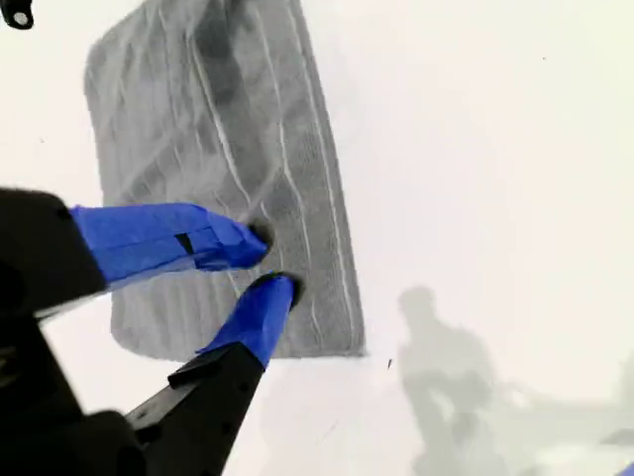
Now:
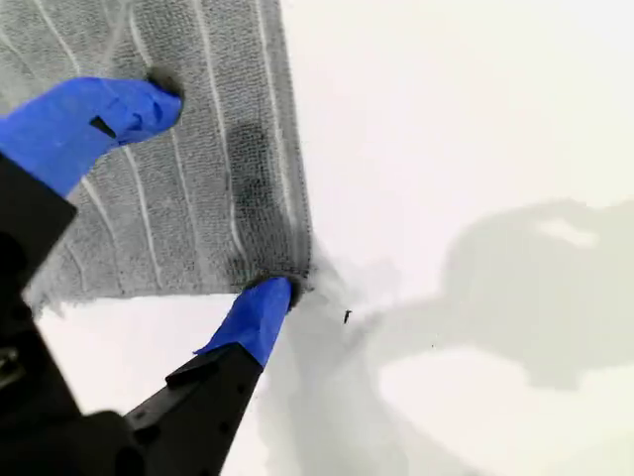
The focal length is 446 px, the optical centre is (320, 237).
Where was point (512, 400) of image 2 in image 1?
[512, 459]
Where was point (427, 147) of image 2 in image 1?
[437, 261]
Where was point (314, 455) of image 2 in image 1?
out of view
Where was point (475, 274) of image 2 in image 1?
[476, 353]
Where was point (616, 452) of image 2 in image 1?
out of view
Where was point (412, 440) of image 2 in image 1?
out of view
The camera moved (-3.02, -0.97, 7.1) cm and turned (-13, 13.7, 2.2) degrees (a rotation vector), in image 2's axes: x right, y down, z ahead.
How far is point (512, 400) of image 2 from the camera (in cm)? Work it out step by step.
Same point in image 1: (512, 459)
Lens distortion: small
Without the rotation = (512, 459) rotated by (13, -13.7, -2.2) degrees = (391, 329)
Disparity in x = 391 - 512 = -121 px
Pixels from centre = 391 - 320 = 71 px
Depth = (focal length × move right - pixels from centre × move ahead) / disparity = (446 × (-3.02) - 71 × 7.1) / (-121) = (-1346.92 - 504.1) / (-121) = -1851.02 / (-121) = 15.3 cm
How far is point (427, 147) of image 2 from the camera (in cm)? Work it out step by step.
Same point in image 1: (437, 261)
Lens distortion: small
Without the rotation = (437, 261) rotated by (13, -13.7, -2.2) degrees = (327, 157)
Disparity in x = 327 - 427 = -100 px
Pixels from centre = 327 - 320 = 7 px
Depth = (focal length × move right - pixels from centre × move ahead) / disparity = (446 × (-3.02) - 7 × 7.1) / (-100) = (-1346.92 - 49.7) / (-100) = -1396.62 / (-100) = 14.0 cm
